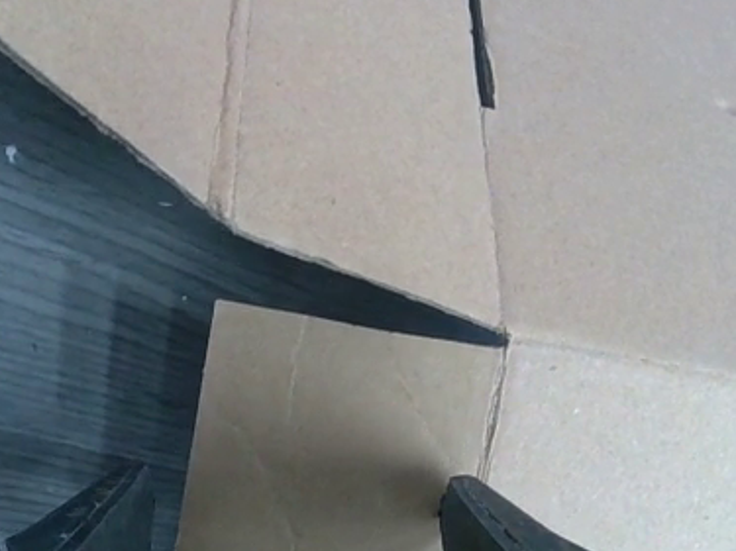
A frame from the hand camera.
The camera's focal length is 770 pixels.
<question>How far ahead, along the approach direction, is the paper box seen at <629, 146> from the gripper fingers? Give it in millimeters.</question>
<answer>That'd be 85 millimetres.</answer>
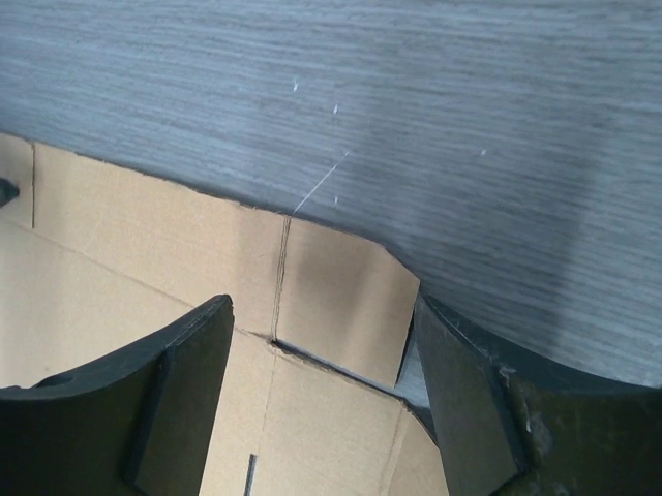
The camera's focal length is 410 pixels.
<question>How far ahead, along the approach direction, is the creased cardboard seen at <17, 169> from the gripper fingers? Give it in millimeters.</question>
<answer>That'd be 129 millimetres.</answer>
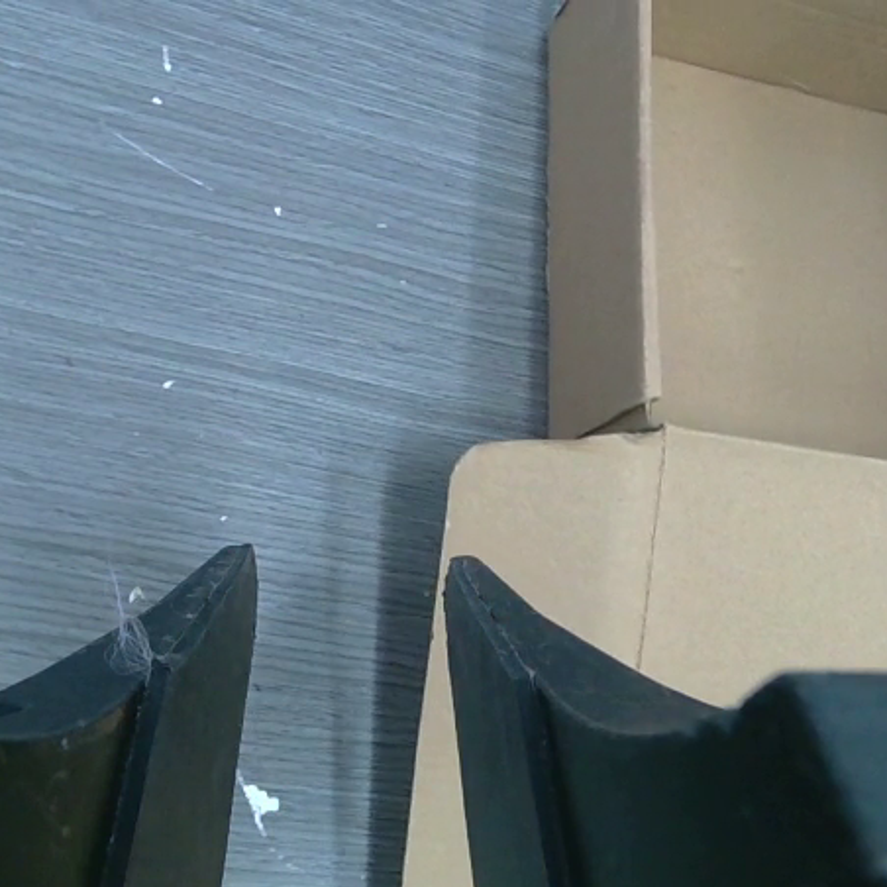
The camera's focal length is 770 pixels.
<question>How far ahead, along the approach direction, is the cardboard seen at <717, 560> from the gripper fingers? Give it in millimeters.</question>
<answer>That'd be 30 millimetres.</answer>
